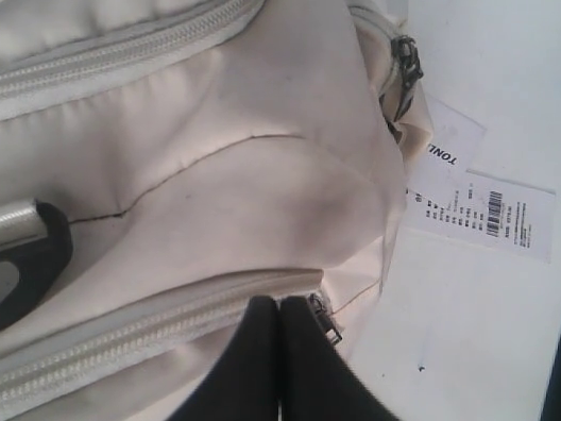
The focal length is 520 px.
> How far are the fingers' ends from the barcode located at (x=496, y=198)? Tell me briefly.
The barcode located at (x=496, y=198) sits 0.274 m from the gripper's fingertips.
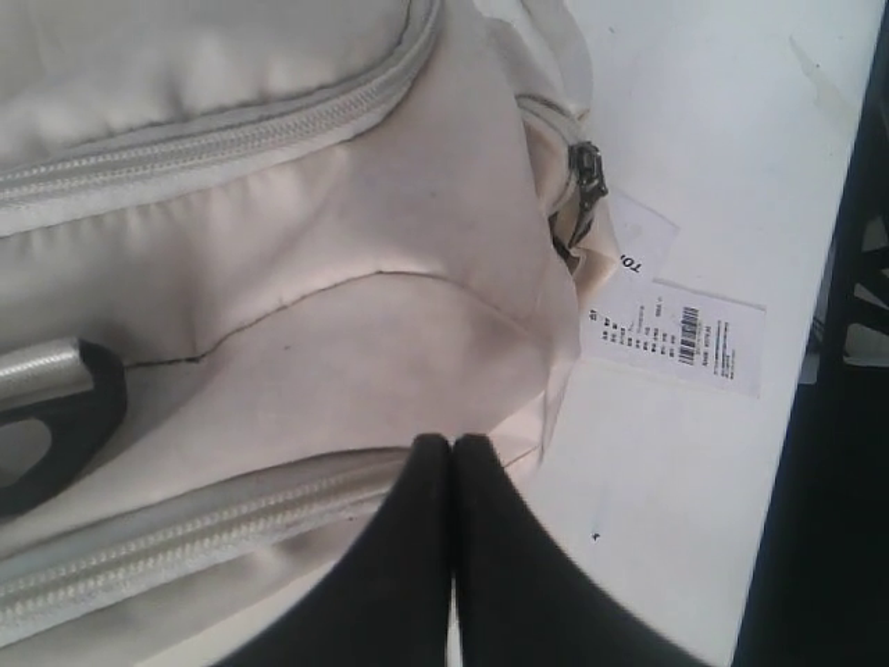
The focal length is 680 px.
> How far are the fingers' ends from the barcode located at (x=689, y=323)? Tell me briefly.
The barcode located at (x=689, y=323) sits 0.268 m from the gripper's fingertips.
